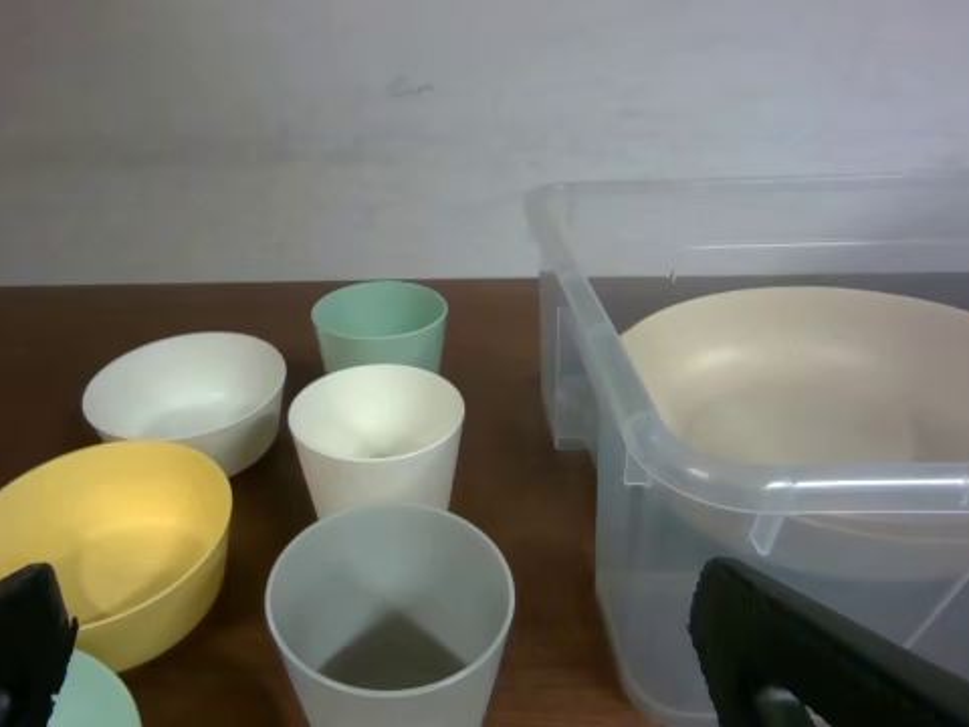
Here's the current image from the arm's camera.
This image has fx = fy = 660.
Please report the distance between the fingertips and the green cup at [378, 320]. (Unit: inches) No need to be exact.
13 inches
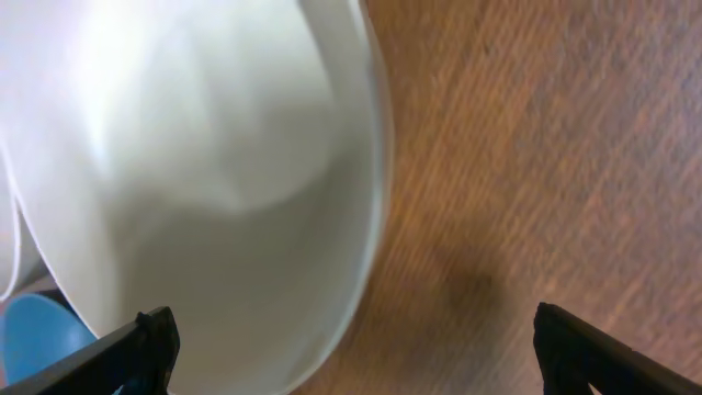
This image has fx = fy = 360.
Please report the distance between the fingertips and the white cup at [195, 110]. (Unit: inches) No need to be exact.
5 inches
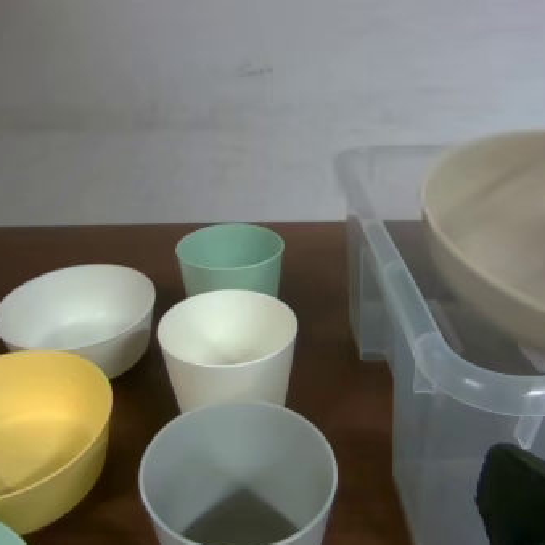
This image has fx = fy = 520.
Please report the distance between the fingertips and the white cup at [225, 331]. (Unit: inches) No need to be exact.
9 inches
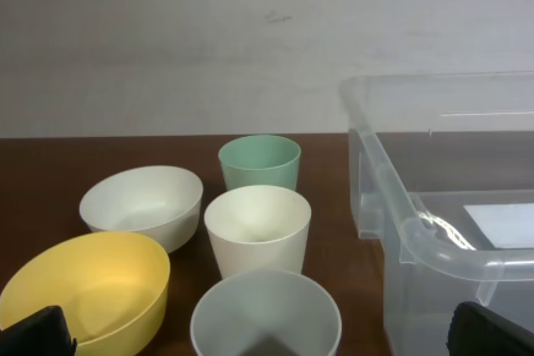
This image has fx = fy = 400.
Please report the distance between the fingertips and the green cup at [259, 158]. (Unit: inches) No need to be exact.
13 inches
